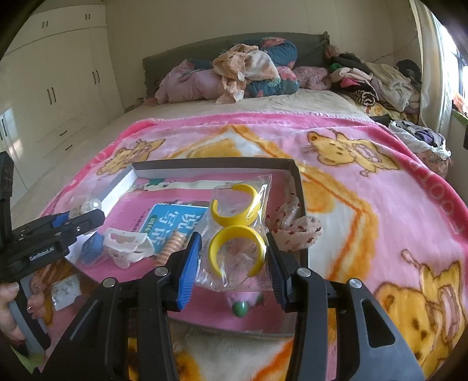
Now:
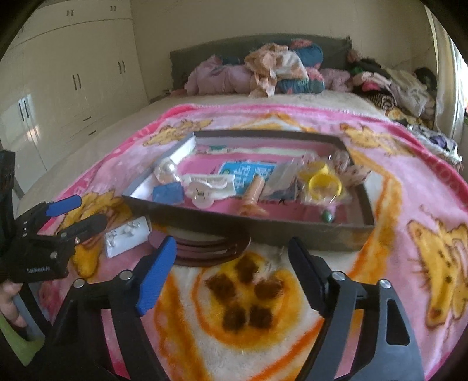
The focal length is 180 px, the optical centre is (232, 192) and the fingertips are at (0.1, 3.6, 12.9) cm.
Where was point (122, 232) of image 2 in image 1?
[62, 288]
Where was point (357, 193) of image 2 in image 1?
[300, 260]
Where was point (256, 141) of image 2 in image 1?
[196, 172]
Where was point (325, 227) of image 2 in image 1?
[221, 331]
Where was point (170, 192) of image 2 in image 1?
[92, 250]
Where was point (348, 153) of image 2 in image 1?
[300, 192]
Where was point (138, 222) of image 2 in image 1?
[72, 280]
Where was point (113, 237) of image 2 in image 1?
[56, 292]
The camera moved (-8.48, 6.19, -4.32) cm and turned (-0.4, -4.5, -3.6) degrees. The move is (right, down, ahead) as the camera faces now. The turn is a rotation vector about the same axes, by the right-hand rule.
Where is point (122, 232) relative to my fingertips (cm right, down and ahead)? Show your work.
Same point in image 1: (62, 288)
Lens distortion: too large to triangulate
Estimated depth ≈ 18.8 cm
Right of the camera ≈ -13.6 cm
Down from the camera ≈ 4.9 cm
Offset = (right, down, depth) − fingertips = (-13.6, 4.9, 18.8) − (0.1, 3.6, 12.9) = (-13.7, 1.3, 5.9) cm
Between the fingers? no
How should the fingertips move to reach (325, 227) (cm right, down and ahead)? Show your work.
Same point in image 1: (221, 331)
Lens distortion: too large to triangulate
Estimated depth ≈ 13.7 cm
Right of the camera ≈ 7.9 cm
Down from the camera ≈ 2.9 cm
Offset = (right, down, depth) − fingertips = (7.9, 2.9, 13.7) − (0.1, 3.6, 12.9) = (7.8, -0.7, 0.8) cm
Between the fingers? no
